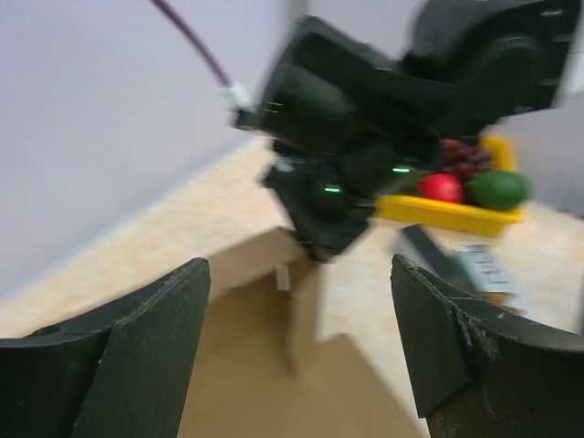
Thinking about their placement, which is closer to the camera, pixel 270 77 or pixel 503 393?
pixel 503 393

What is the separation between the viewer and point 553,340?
6.3 cm

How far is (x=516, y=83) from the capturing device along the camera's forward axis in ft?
0.56

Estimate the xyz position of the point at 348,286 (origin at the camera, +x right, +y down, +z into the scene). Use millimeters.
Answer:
(79, 101, 546)

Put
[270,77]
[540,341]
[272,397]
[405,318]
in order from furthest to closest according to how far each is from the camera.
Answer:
[272,397], [270,77], [405,318], [540,341]

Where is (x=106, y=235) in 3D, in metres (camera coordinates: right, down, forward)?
(-0.340, 0.029, 0.632)

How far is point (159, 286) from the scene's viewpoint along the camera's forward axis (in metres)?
0.11

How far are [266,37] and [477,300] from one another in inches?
32.24

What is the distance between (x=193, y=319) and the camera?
4.96 inches

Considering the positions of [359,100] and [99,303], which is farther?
[99,303]

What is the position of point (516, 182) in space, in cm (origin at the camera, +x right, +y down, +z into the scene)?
(33.2, -5.7, 53.3)

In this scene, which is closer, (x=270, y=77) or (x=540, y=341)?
(x=540, y=341)

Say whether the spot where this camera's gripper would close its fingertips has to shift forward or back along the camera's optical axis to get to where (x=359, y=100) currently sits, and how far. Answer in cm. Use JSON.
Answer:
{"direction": "forward", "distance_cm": 5.1}

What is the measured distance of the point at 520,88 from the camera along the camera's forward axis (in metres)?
0.17

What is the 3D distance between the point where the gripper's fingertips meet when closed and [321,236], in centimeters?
14.8

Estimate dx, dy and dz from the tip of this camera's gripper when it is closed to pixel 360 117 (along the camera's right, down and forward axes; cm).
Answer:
(3.6, -7.8, 5.4)

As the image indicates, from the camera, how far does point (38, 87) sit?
47.7 centimetres

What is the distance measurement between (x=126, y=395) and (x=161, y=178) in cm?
68.5

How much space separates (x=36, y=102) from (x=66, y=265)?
260 mm

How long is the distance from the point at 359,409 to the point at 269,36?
2.445 ft

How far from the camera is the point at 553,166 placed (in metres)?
0.68

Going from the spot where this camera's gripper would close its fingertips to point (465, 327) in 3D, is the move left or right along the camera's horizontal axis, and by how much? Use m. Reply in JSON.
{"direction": "right", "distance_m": 0.037}

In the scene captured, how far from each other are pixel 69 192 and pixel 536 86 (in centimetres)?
63.0

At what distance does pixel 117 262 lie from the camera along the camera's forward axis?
588mm

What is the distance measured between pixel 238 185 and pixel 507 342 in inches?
26.96

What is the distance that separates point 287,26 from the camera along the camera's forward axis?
82.4 cm

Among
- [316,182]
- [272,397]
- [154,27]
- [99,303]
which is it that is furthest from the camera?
[154,27]
